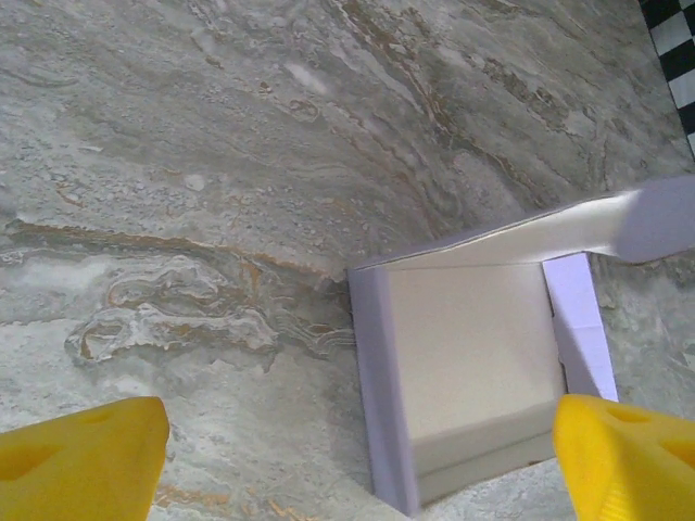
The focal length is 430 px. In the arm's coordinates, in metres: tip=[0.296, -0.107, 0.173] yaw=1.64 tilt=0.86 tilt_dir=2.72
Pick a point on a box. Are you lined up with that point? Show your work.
Box: at (467, 347)
Going straight down, the gripper lands at: (217, 399)
Offset right in the image ≈ 0.179 m
Offset up in the image ≈ 0.035 m
Image right, in the arm's axes = (cos(yaw), sin(yaw)) = (cos(1.64), sin(1.64)) = (-0.069, 0.998)
Image up, in the arm's axes = (-sin(yaw), cos(yaw)) = (-0.998, -0.069)
Move = offset right × image right + offset up × image up = 0.179 × (-0.069, 0.998) + 0.035 × (-0.998, -0.069) = (-0.047, 0.176) m
New position = tip + move = (0.296, -0.107) + (-0.047, 0.176) = (0.249, 0.069) m
Length of the move = √((-0.047)² + 0.176²) = 0.182 m
Lined up (within 0.02 m)? 0.182 ≥ 0.02, so no
